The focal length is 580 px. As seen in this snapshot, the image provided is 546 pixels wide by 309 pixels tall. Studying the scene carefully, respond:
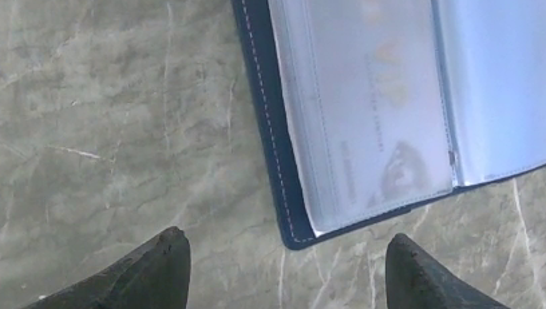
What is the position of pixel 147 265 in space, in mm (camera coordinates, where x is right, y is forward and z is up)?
(-24, 115, -22)

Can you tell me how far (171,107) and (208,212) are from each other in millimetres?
41

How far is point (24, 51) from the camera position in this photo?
19.3 cm

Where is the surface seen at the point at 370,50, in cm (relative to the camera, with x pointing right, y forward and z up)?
(3.7, 22.0, 4.0)

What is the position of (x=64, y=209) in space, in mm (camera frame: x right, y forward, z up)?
(-70, 201, -19)

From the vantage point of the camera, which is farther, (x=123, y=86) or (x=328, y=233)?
(x=328, y=233)

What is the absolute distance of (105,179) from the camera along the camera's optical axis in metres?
0.204

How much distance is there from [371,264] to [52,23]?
152mm

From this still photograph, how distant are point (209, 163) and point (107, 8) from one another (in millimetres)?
64

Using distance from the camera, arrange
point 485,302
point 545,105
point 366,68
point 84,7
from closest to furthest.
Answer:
point 485,302, point 84,7, point 366,68, point 545,105

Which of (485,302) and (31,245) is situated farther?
(31,245)

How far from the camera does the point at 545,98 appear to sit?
0.815ft

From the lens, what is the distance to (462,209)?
0.256m

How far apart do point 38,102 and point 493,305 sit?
15.8cm

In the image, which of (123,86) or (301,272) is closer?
(123,86)

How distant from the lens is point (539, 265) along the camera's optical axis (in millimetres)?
275

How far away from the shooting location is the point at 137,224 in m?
0.209

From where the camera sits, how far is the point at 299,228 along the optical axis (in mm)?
222

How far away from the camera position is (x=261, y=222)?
225 mm

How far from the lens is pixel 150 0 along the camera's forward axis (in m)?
0.205

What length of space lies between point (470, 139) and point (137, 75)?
0.137m

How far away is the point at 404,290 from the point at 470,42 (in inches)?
5.96

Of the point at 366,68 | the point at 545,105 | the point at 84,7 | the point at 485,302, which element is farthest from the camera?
the point at 545,105
